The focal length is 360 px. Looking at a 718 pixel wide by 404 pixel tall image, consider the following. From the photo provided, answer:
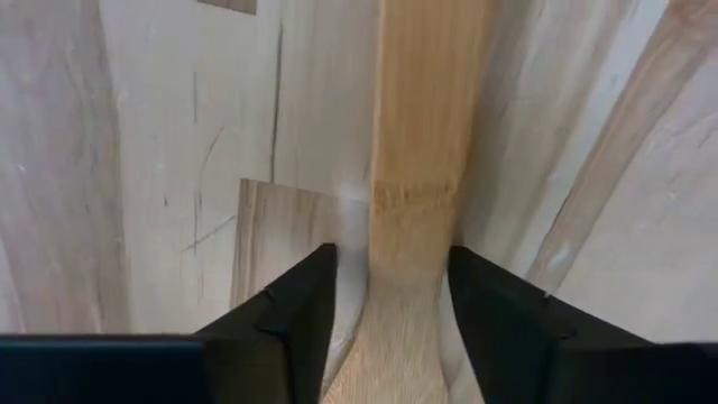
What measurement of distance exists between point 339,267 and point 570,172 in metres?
0.061

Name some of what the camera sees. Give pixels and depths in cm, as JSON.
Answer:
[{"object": "utensil", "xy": [413, 168], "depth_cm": 8.3}]

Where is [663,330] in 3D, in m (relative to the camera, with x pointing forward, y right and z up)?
(0.102, 0.086, -0.036)

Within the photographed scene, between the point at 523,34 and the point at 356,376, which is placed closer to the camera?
the point at 523,34

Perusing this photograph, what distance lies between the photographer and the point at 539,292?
0.075 meters

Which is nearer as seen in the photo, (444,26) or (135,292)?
(444,26)

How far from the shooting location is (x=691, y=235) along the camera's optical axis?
8.7 centimetres

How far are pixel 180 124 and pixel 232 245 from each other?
0.031 m

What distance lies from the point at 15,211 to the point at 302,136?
0.074 m

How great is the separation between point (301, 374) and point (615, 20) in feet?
0.285

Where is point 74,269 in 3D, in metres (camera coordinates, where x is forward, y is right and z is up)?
(0.096, -0.077, -0.018)

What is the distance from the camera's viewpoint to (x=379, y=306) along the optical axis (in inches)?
3.98

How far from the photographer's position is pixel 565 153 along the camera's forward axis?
0.077 metres

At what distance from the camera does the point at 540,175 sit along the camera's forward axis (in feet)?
0.264

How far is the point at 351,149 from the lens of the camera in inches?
3.27

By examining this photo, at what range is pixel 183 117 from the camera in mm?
76

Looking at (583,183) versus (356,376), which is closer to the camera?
(583,183)

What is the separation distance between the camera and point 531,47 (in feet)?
0.233
